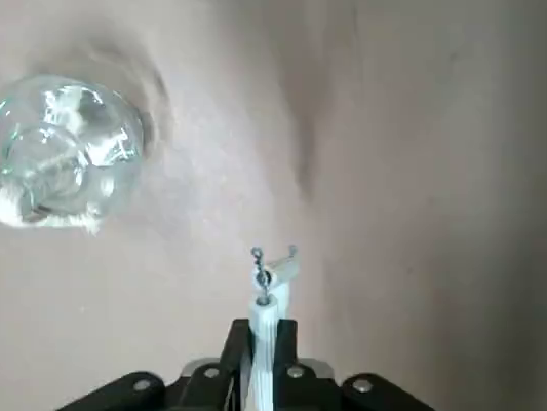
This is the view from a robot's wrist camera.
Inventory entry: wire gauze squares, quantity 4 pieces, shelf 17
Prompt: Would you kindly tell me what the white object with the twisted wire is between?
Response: It is between the black fingers of the gripper.

Prompt: closer one? the white clay triangle @ (267,285) / point (489,267)
Response: the white clay triangle @ (267,285)

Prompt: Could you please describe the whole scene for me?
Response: A black gripper reaches in from the bottom edge, holding a white, tube-like object with twisted wire ends. A clear, rounded glass object sits at the left on a plain, pale pinkish-beige surface. Soft shadows fall across the surface.

Prompt: Give me the depth of point (185,373). Use centimetres.
Response: 11.1 centimetres

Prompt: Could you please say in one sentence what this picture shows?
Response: The picture shows a black gripper holding a white piece with twisted wire ends above a pale surface, with a clear glass object nearby.

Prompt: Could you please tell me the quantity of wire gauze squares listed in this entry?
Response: 4 pieces

